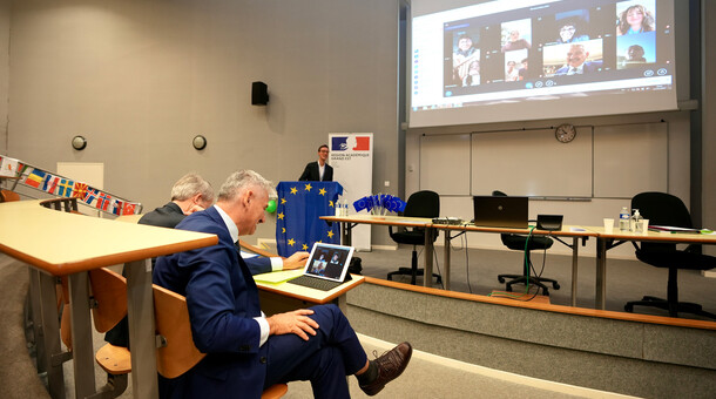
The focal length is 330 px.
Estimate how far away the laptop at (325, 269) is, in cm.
156.9
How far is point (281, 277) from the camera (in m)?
1.59
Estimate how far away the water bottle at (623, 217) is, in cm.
252.9
